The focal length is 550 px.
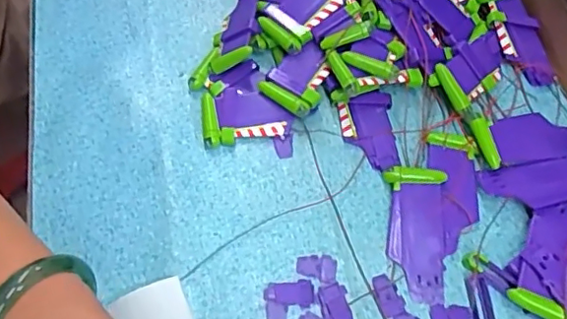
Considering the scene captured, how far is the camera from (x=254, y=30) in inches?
17.11

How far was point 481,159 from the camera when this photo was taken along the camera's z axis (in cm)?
42.2

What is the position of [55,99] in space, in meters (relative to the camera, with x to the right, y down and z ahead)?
(-0.185, -0.049, 0.438)

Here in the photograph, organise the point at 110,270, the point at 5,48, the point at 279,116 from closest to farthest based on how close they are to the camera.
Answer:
the point at 110,270 < the point at 279,116 < the point at 5,48

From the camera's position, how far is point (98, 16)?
47.4 cm

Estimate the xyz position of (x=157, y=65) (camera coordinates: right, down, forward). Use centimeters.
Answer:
(-10.7, -8.0, 45.5)

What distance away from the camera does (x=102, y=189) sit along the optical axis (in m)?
0.412

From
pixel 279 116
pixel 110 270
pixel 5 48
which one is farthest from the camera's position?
pixel 5 48

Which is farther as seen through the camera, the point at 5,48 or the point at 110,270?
the point at 5,48

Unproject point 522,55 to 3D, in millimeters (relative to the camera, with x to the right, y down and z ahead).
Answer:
(193, -86, 452)

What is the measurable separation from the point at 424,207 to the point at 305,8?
0.575ft

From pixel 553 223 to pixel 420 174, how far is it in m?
0.091

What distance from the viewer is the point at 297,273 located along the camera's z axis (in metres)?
0.392

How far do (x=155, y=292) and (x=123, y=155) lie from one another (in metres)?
0.108

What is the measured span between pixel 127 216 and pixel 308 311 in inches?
5.63

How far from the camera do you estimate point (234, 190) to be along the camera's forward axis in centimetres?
41.4

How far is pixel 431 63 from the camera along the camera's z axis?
1.409ft

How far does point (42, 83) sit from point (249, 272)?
230 mm

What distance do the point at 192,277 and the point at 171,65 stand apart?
173 millimetres

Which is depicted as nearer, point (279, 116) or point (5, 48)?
point (279, 116)

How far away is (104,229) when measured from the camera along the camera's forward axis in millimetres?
401

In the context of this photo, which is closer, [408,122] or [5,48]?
[408,122]

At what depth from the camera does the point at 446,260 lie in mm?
396
